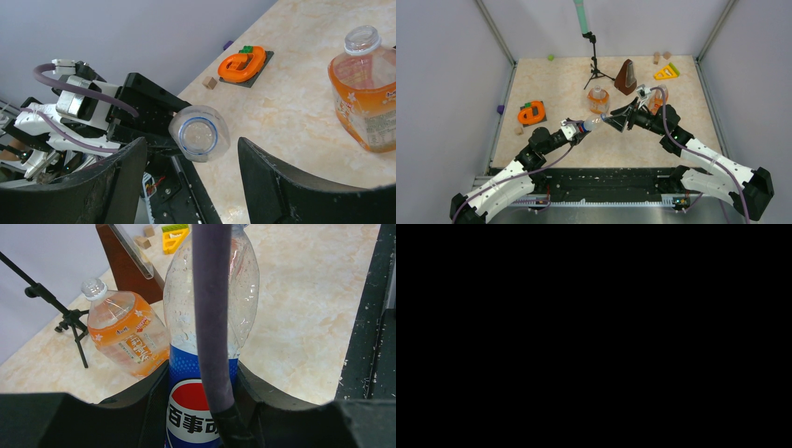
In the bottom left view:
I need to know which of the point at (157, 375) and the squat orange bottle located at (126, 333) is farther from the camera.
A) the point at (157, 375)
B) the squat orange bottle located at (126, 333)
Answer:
B
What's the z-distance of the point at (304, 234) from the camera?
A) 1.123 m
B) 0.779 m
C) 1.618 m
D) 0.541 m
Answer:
D
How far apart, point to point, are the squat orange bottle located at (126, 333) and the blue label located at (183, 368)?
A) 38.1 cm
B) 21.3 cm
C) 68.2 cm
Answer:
B
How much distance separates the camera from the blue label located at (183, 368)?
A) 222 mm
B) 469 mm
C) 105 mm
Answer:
C
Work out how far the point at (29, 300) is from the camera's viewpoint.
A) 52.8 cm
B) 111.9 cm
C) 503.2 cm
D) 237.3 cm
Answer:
A
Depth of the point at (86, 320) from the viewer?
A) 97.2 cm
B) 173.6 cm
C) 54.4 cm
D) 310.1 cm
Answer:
C
